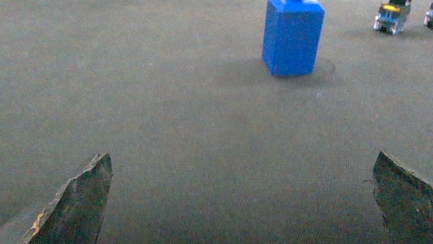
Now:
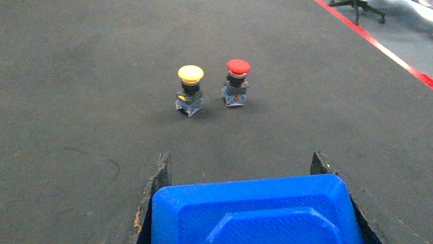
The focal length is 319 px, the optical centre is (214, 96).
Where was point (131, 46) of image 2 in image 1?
out of view
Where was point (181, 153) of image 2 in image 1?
[403, 60]
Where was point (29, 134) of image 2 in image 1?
[218, 35]
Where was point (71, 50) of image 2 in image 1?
out of view
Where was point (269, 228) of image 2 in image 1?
moved
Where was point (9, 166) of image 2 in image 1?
[208, 52]
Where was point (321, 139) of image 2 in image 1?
out of view
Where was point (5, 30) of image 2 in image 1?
out of view
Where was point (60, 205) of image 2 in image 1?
[279, 83]
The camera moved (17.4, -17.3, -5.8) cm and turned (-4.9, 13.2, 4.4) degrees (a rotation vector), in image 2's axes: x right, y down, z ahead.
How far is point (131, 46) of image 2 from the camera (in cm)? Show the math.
In image 1: out of view, so can't triangulate
Depth by eye ≈ 72.0 cm
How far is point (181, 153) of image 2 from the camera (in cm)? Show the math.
In image 1: (403, 60)
Lens distortion: small
With the camera's turn undone = (403, 60) rotated by (4.9, -13.2, -4.4) degrees = (312, 26)
Parallax in x = 312 - 181 = 131 px
Pixels from centre = 312 - 214 = 98 px
Depth = (focal length · move right - pixels from centre · move ahead) / parallax = (319 · 17.4 - 98 · (-5.8)) / 131 = (5550.6 - (-568.4)) / 131 = 6119 / 131 = 46.7 cm
